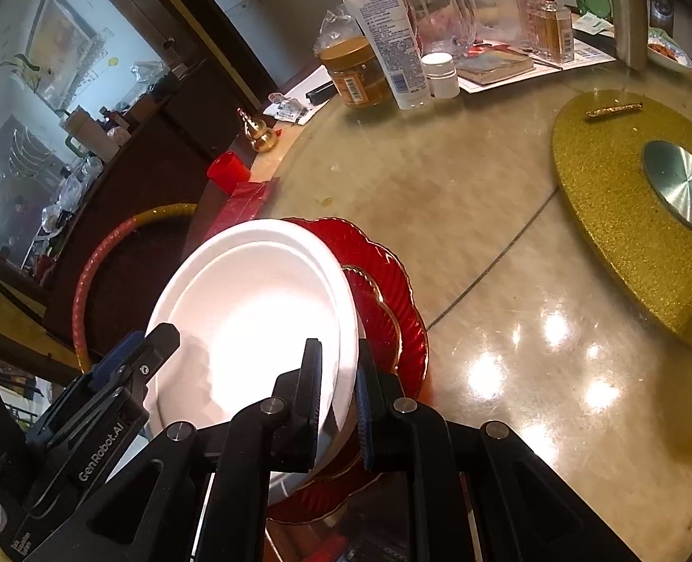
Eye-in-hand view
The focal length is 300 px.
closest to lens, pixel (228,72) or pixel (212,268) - pixel (212,268)
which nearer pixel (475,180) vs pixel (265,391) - pixel (265,391)
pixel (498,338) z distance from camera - 194 mm
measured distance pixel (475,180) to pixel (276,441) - 273 mm
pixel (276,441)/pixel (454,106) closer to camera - pixel (276,441)
